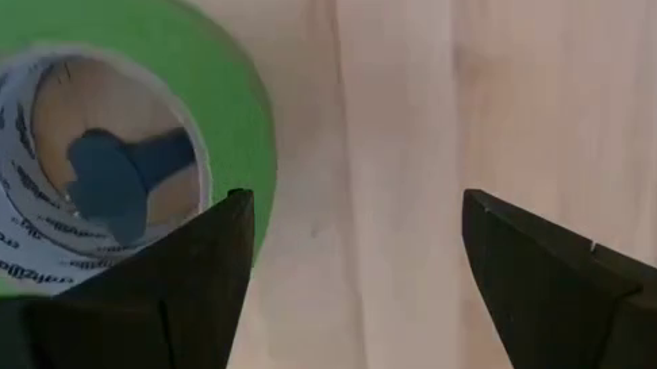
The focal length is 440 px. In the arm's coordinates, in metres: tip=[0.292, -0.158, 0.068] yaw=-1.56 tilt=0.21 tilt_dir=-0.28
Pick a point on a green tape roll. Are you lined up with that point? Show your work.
Green tape roll: pixel (2, 12)
Where the gripper would land: (336, 155)
Error right in the image ≈ -0.097 m
Error up in the image ≈ 0.051 m
Image right, in the arm's axes = (cos(yaw), sin(yaw)) = (cos(-1.56), sin(-1.56)) = (0.011, -1.000)
Image up, in the arm's axes = (-sin(yaw), cos(yaw)) = (1.000, 0.011)
Move = error right · image right + error up · image up = -0.097 · (0.011, -1.000) + 0.051 · (1.000, 0.011) = (0.050, 0.098) m
Goal = tip + move = (0.292, -0.158) + (0.050, 0.098) = (0.342, -0.060) m
Distance to move = √(0.050² + 0.098²) = 0.110 m
Lined up (within 0.02 m)? 0.110 ≥ 0.02, so no
